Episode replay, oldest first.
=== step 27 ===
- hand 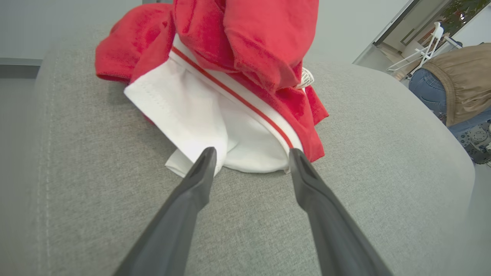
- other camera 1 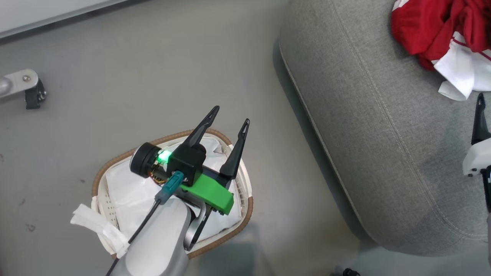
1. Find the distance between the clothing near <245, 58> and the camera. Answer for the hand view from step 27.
108 millimeters
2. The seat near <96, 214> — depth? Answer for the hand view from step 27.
130 millimeters
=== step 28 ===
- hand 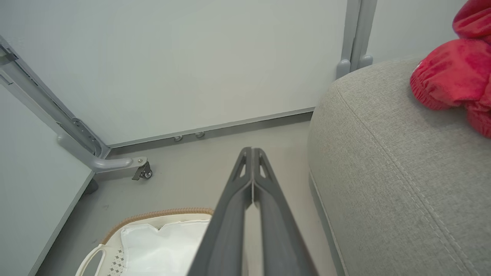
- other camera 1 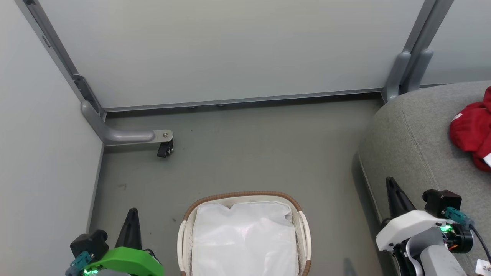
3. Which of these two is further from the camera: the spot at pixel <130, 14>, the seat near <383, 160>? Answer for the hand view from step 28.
the spot at pixel <130, 14>
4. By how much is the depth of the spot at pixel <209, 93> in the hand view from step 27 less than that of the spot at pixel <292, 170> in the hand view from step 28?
454 millimeters
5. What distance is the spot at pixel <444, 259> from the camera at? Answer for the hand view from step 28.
143 millimeters
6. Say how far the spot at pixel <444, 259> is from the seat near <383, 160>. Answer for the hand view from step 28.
102 millimeters
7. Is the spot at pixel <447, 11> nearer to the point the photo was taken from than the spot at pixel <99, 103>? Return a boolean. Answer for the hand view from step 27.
false
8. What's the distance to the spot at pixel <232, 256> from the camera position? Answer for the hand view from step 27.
136 millimeters
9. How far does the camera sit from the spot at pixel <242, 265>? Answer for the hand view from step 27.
135 millimeters
